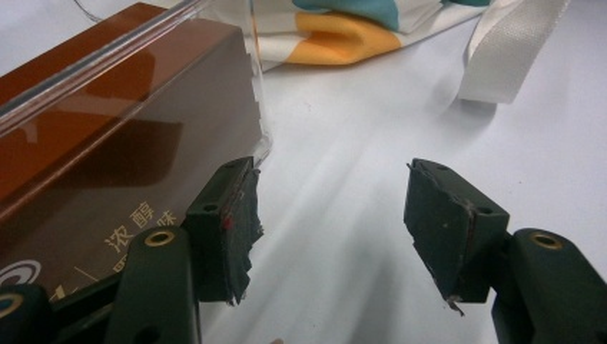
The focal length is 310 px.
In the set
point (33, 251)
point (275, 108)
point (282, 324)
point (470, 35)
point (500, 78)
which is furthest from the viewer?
point (470, 35)

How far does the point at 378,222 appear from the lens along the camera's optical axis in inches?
4.95

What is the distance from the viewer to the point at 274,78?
0.18 metres

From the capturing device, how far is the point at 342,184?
0.450ft

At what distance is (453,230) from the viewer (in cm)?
7.1

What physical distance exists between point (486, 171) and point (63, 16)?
0.31 meters

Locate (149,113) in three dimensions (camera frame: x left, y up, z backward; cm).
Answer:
(4.2, 1.6, -8.4)

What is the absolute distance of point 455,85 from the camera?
0.18 m

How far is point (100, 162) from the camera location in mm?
76

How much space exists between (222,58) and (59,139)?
0.168 ft

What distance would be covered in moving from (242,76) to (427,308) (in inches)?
4.09

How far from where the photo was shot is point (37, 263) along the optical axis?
0.234 ft

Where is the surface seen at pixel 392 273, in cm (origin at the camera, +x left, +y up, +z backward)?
(-3.3, -3.7, -11.3)

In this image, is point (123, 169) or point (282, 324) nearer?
point (123, 169)

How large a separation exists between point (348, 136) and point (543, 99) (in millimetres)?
111

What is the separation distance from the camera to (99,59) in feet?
0.20

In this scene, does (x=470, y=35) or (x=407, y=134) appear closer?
(x=407, y=134)

